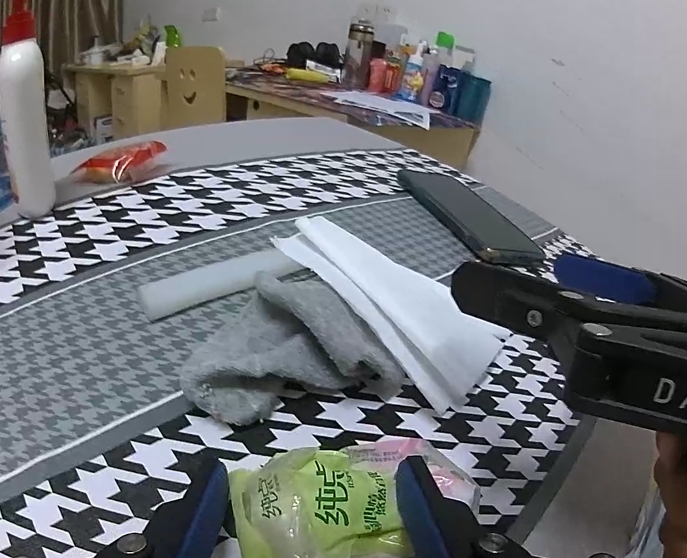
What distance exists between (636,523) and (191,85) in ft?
4.165

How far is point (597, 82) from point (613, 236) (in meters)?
0.422

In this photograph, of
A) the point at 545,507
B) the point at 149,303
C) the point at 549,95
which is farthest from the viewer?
the point at 549,95

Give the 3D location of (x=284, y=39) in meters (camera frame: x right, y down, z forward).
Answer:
(-0.224, -1.070, 1.518)

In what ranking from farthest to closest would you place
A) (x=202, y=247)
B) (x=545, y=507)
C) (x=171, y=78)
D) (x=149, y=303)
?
(x=171, y=78)
(x=202, y=247)
(x=149, y=303)
(x=545, y=507)

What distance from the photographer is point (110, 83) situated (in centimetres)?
192.0

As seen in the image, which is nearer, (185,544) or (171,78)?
(185,544)

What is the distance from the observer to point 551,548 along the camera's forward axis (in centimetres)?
11.7

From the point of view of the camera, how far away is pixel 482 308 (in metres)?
0.130

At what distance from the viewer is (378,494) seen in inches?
3.99

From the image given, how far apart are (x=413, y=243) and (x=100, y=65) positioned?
2.438 m

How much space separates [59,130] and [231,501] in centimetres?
307.7

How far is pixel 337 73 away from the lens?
118.2 centimetres

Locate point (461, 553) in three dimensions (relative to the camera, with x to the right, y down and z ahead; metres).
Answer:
(0.026, 0.055, 0.066)

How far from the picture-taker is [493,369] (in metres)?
0.198

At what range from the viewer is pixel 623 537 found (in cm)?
12.3

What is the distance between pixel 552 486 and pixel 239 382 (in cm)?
14.2

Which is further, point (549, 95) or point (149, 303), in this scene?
point (549, 95)

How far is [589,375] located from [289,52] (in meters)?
1.439

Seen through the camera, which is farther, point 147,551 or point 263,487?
point 263,487

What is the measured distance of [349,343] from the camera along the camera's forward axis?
0.148m

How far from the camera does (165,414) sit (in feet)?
0.452

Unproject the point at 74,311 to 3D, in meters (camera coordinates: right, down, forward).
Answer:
(-0.139, 0.011, 0.174)
